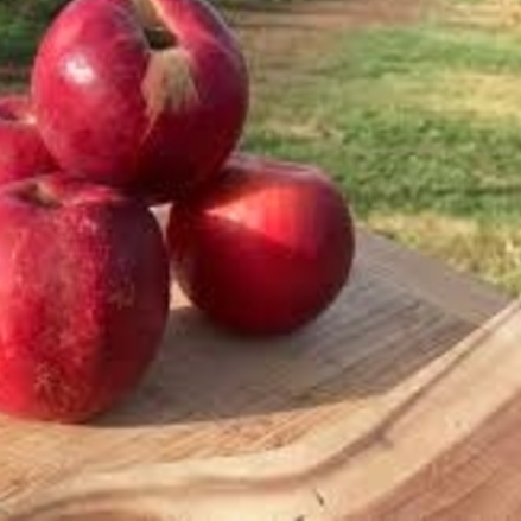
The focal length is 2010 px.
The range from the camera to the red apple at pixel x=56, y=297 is 62.8 cm.
